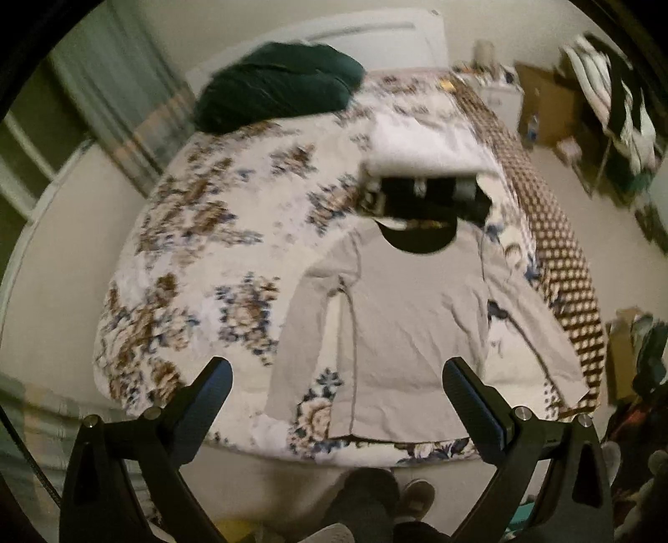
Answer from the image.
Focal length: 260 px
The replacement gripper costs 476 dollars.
- From where the camera stands, is point (491, 167) or point (168, 383) closer?
- Point (491, 167)
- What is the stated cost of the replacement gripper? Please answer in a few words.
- 476 dollars
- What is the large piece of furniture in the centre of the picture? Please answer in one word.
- Bed
- point (145, 231) further from lens than the floral-covered bed at (200, 251)
Answer yes or no.
- Yes
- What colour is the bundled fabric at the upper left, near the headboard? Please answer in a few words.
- Dark green
- Point (277, 331) — depth? Use m.
- 0.564 m
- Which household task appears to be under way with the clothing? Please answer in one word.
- Folding
